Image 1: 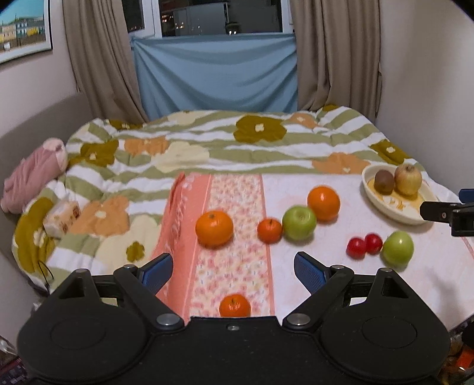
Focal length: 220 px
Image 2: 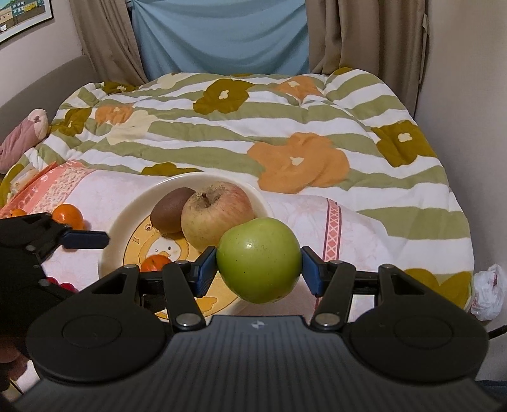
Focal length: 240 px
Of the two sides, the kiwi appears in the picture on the left.
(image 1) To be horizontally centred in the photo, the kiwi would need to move left.
